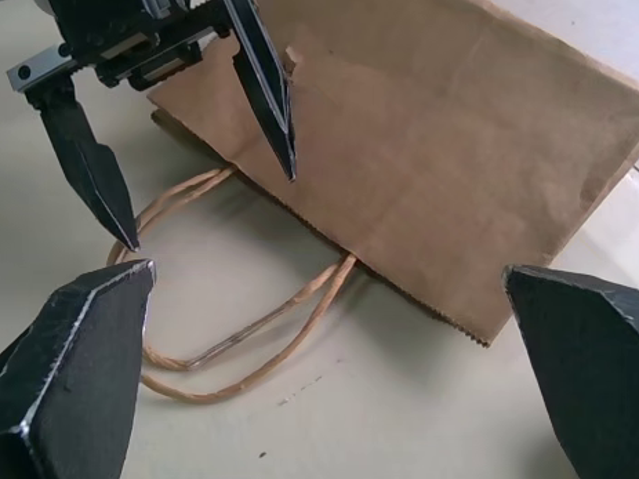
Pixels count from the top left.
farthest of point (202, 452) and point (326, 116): point (326, 116)
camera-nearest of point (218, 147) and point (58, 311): point (58, 311)
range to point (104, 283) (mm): 81
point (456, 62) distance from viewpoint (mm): 253
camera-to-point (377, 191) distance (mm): 244
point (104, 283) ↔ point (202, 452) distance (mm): 132
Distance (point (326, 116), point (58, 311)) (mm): 203
